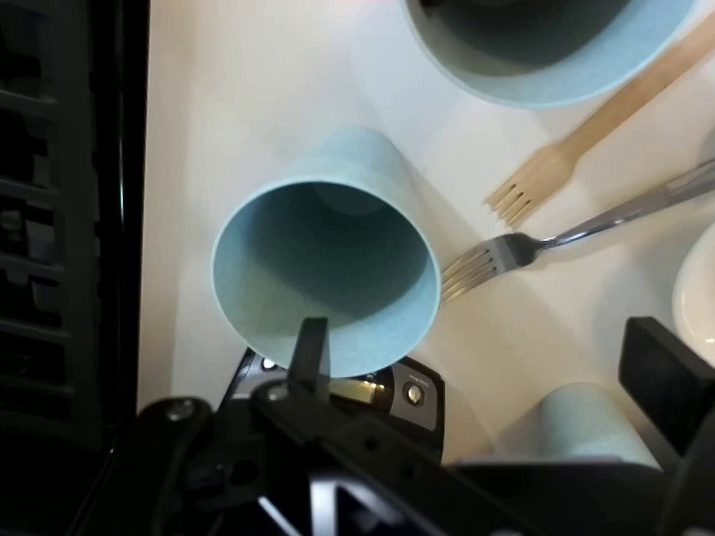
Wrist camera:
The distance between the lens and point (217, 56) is 29.9 cm.
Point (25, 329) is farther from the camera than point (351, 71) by 7.4 cm.
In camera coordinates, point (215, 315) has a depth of 39.1 cm.
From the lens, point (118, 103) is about 31.1 cm away.
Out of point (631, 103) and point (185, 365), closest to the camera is point (631, 103).
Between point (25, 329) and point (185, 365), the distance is 10.8 cm.
